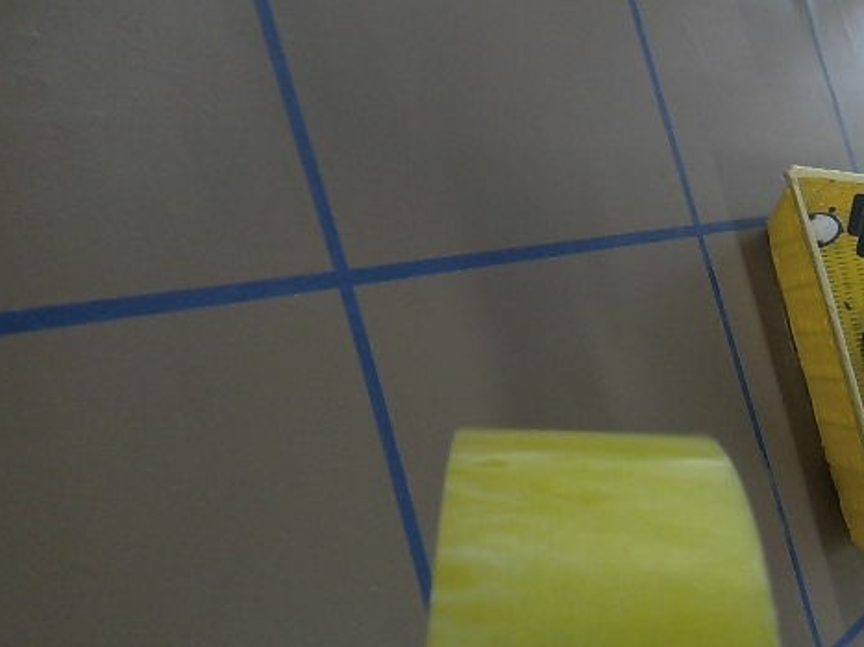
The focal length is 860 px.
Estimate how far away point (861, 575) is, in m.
0.841
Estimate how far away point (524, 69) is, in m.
0.650
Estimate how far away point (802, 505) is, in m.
0.792
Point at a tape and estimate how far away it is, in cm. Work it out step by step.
Pixel: (604, 633)
Opposite edges: (433, 598), (770, 598)
Apparent span = 770 − 433 = 337 px
Physical span ≈ 4.8 cm
Distance from the camera = focal length × physical span / apparent span = 860 × 4.8 / 337 = 12.2 cm
